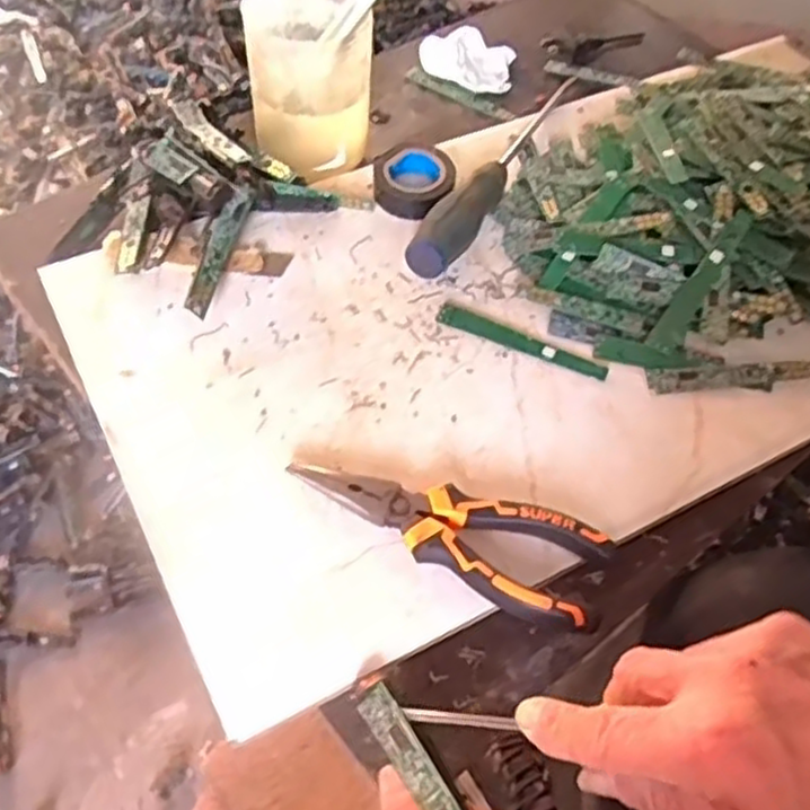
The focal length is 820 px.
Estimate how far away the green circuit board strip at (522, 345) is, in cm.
47.1
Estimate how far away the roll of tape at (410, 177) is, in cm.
52.8
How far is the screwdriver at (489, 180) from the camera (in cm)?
53.8
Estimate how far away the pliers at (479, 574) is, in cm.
37.9
